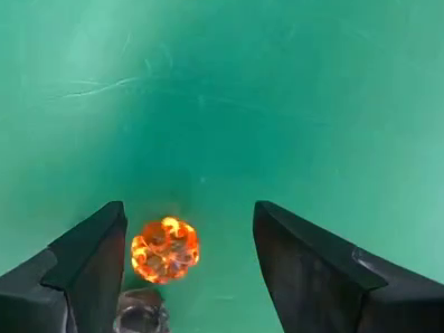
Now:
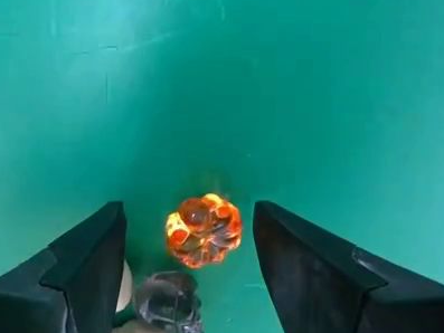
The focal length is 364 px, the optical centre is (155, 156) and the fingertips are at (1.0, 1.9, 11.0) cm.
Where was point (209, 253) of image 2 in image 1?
[172, 269]
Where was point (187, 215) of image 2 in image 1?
[149, 236]
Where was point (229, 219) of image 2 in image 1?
[186, 238]
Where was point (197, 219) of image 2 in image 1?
[158, 240]
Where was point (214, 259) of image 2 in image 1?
[176, 275]
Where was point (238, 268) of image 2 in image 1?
[200, 283]
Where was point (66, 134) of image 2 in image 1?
[37, 168]
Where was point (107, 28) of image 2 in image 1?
[70, 76]
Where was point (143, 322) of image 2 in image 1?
out of view
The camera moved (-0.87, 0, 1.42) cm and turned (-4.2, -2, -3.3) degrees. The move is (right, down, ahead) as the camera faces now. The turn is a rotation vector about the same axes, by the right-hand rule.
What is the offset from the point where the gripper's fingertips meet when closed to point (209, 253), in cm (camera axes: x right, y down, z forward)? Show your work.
In image 1: (172, 269)
Lens distortion: small
With the camera's turn undone = (172, 269) rotated by (4.2, 2, 3.3) degrees = (179, 242)
Disparity in x = 179 - 209 = -30 px
Pixels from centre = 179 - 155 = 24 px
Depth = (focal length × move right - pixels from centre × move ahead) / disparity = (364 × (-0.87) - 24 × 1.42) / (-30) = (-316.68 - 34.08) / (-30) = -350.76 / (-30) = 11.7 cm
Right of the camera = (x - centre x) × depth / focal length = (209 - 155) × 11.7 / 364 = 1.7 cm
Down from the camera = (y - centre y) × depth / focal length = (253 - 156) × 11.7 / 364 = 3.1 cm
From the fingertips = (right, down, depth) - fingertips = (1.7, 3.1, 11.7) - (1.0, 1.9, 11.0) = (0.7, 1.2, 0.7) cm
Would closing now pinch that exact spot? maybe
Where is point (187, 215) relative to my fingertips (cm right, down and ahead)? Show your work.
In image 1: (149, 236)
Lens distortion: small
With the camera's turn undone = (149, 236) rotated by (4.2, 2, 3.3) degrees = (158, 208)
Disparity in x = 158 - 187 = -29 px
Pixels from centre = 158 - 155 = 3 px
Depth = (focal length × move right - pixels from centre × move ahead) / disparity = (364 × (-0.87) - 3 × 1.42) / (-29) = (-316.68 - 4.26) / (-29) = -320.94 / (-29) = 11.1 cm
Right of the camera = (x - centre x) × depth / focal length = (187 - 155) × 11.1 / 364 = 1.0 cm
Down from the camera = (y - centre y) × depth / focal length = (215 - 156) × 11.1 / 364 = 1.8 cm
From the fingertips = (right, down, depth) - fingertips = (1.0, 1.8, 11.1) - (1.0, 1.9, 11.0) = (0.0, -0.1, 0.1) cm
Would closing now pinch that exact spot? yes
